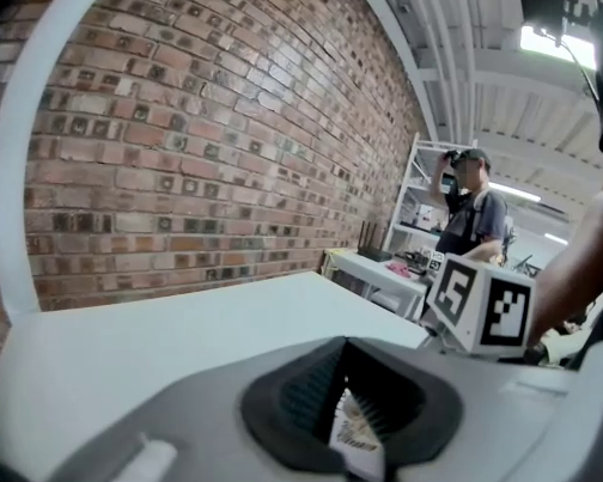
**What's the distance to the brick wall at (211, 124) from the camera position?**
50.5 cm

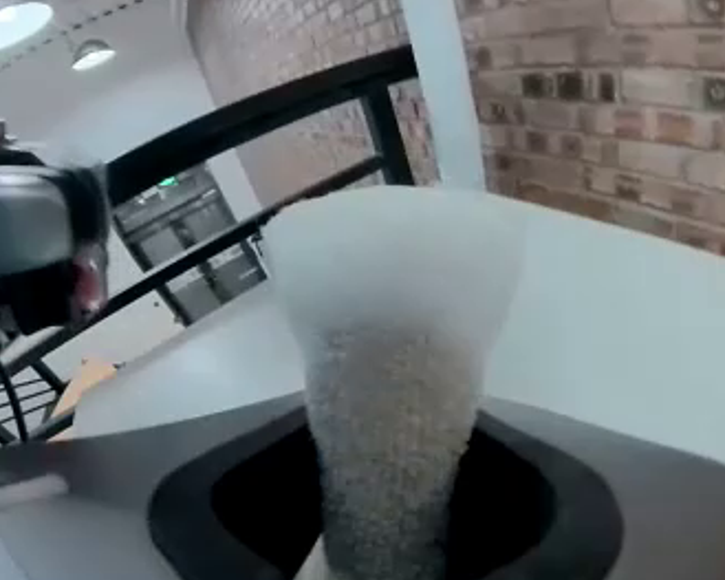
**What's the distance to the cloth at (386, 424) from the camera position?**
7.9 cm

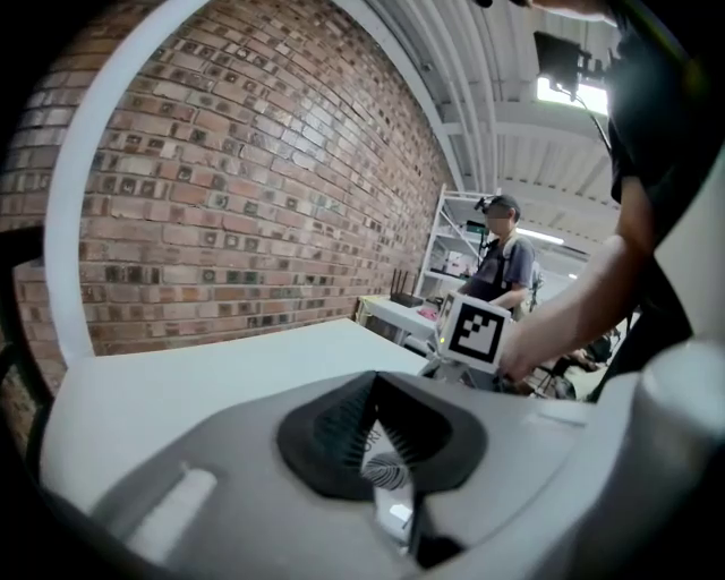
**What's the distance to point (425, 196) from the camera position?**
144.7 cm

